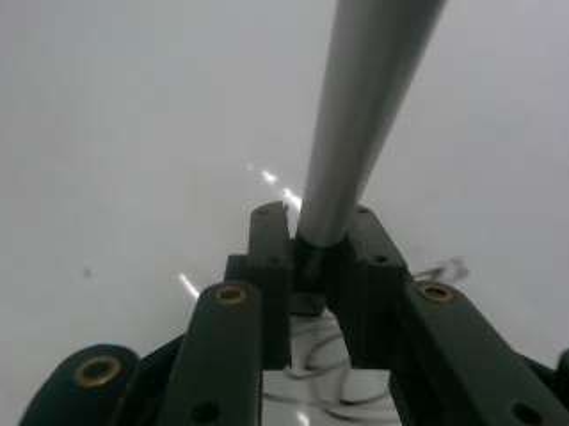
<question>Give me the range from the camera to the grey pen located at x=361, y=107. I need it in centimetres. A rough figure will do. Digits only.</question>
<answer>5</answer>
<question>What's farther from the viewpoint: point x=205, y=31 or point x=505, y=41?</question>
<answer>point x=205, y=31</answer>
<question>Between point x=356, y=293 and point x=134, y=244, which is nearer the lens?</question>
<answer>point x=356, y=293</answer>
<question>Which one is farther, camera-wise: point x=313, y=201 or point x=304, y=116?</question>
<answer>point x=304, y=116</answer>
